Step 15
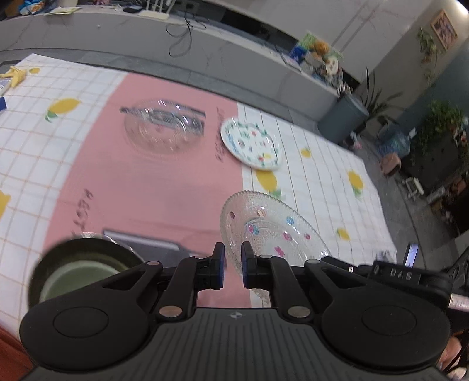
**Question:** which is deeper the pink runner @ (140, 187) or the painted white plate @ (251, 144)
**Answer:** The painted white plate is more distant.

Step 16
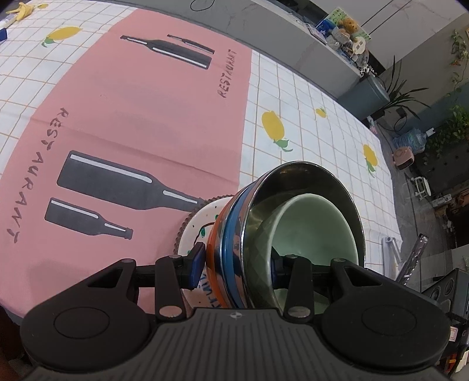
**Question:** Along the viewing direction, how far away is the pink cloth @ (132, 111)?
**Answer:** About 9.4 in.

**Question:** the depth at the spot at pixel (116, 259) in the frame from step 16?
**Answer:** Depth: 7.2 in.

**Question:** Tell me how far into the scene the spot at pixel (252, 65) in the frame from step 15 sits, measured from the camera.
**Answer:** I'd say 49.9 in.

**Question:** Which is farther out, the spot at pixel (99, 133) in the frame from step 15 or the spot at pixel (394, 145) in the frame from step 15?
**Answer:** The spot at pixel (394, 145) in the frame from step 15 lies farther out.

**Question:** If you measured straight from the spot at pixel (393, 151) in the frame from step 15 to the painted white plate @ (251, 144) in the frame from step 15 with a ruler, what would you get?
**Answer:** Straight line: 90.5 in.

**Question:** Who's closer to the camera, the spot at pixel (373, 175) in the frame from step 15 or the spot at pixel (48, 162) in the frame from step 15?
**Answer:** The spot at pixel (48, 162) in the frame from step 15, I think.

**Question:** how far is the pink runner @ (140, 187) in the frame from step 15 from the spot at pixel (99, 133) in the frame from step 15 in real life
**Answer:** They're about 5.2 in apart.

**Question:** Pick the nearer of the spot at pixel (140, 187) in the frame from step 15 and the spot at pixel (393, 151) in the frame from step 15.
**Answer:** Going with the spot at pixel (140, 187) in the frame from step 15.

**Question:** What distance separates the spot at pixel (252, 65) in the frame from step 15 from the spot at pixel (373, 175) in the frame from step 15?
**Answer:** Just about 54.4 in.

